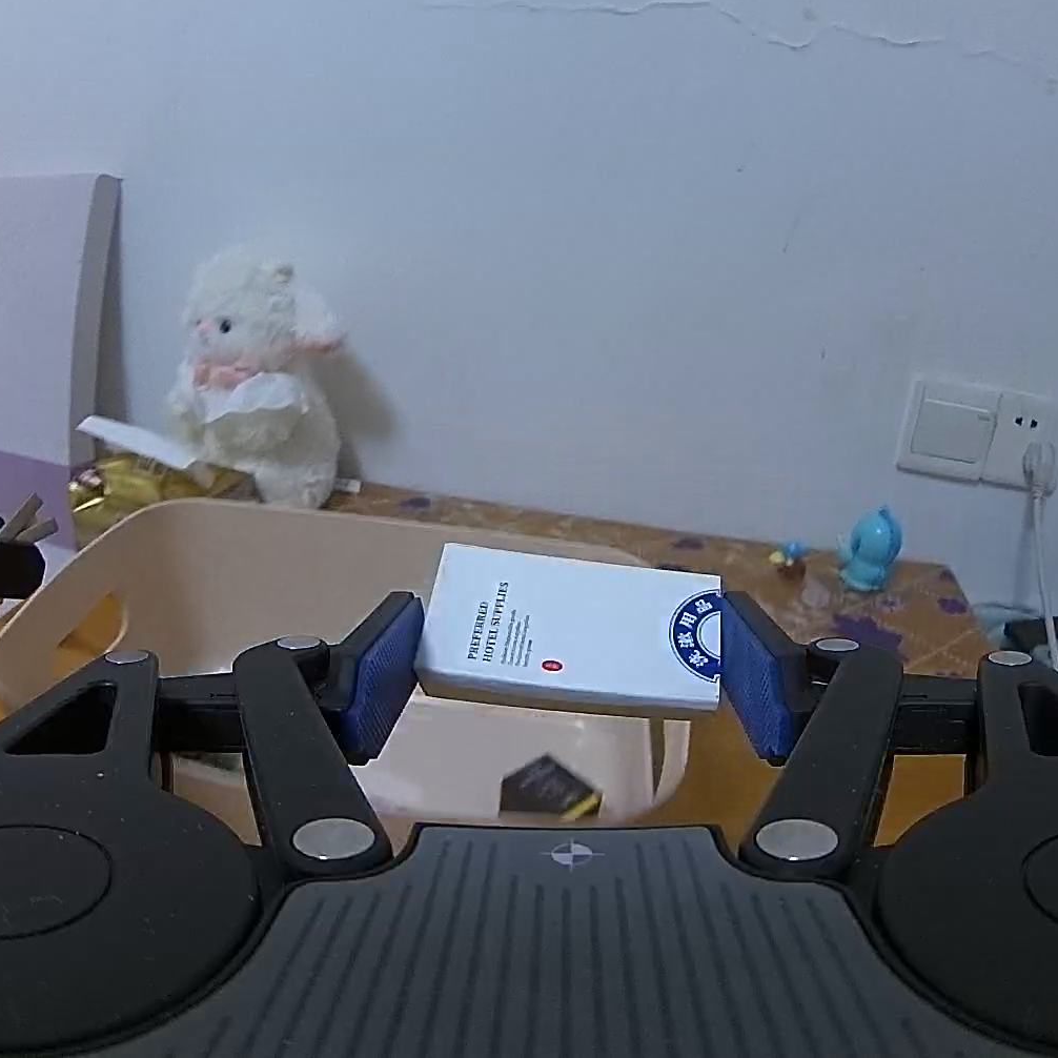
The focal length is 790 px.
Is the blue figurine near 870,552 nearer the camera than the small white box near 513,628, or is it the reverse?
the small white box
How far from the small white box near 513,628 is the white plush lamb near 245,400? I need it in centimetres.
approx. 51.6 centimetres
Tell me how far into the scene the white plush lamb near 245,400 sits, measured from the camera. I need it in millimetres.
approx. 580 millimetres
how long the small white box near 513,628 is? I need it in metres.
approx. 0.049 metres
